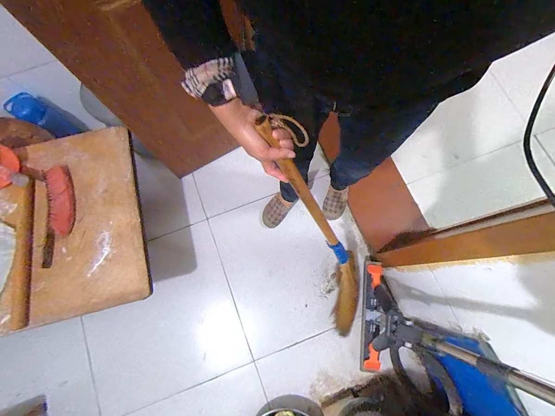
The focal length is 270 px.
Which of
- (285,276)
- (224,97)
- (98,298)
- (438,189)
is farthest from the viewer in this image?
(438,189)

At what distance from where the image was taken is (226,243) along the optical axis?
3.853 ft

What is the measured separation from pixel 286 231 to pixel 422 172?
74.0cm

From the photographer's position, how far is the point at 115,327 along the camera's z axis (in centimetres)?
102.4

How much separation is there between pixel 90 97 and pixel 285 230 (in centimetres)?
92.4

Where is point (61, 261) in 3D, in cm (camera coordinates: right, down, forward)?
(-65.0, 16.2, 82.0)

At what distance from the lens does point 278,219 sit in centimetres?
116.6

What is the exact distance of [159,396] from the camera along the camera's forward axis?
1007 millimetres

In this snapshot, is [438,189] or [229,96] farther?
[438,189]

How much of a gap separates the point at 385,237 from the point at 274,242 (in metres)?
0.512

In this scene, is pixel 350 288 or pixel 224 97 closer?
pixel 224 97

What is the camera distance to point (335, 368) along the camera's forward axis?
1082 mm

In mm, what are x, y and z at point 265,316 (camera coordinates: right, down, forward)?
(-50, 446, 1120)

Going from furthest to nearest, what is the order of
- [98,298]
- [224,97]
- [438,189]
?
[438,189], [98,298], [224,97]

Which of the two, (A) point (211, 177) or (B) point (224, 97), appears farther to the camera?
(A) point (211, 177)

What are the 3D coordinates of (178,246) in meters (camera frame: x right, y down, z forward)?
(-0.439, 0.172, 1.210)

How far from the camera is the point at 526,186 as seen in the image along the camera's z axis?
3.754 ft

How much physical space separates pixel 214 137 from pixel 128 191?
442mm

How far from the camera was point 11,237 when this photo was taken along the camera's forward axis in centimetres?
86.9

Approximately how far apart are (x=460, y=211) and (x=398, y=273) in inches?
20.27

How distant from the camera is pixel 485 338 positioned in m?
0.654

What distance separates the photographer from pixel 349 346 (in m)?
1.114

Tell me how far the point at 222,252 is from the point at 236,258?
66mm
